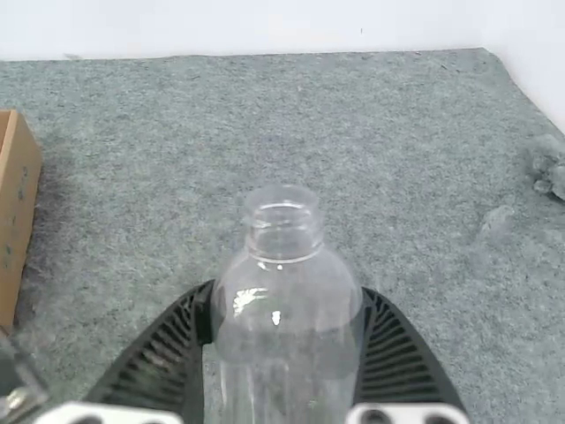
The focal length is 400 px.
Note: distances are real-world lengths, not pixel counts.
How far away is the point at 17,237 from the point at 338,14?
0.40 meters

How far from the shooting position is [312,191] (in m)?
0.36

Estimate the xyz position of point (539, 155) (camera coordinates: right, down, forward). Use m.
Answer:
(0.250, -0.058, 0.402)

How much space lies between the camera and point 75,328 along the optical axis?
0.830ft

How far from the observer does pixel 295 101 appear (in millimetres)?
436

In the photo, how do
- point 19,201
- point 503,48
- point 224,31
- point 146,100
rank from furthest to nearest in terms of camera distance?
1. point 503,48
2. point 224,31
3. point 146,100
4. point 19,201

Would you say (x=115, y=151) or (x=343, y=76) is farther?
(x=343, y=76)

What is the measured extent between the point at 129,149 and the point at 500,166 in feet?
1.22

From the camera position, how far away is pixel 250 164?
36.5cm

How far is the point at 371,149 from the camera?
0.41 metres

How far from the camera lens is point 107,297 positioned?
0.27 metres

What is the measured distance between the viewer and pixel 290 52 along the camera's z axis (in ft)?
1.62

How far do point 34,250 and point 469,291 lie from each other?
32.6cm

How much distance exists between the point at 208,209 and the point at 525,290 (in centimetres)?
26.8

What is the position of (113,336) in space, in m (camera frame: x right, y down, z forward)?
(-0.113, 0.079, 0.253)

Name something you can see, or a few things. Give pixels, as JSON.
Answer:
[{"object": "clear bottle", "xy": [282, 230]}]

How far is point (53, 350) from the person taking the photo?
24.3 cm

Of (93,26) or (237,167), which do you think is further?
(93,26)
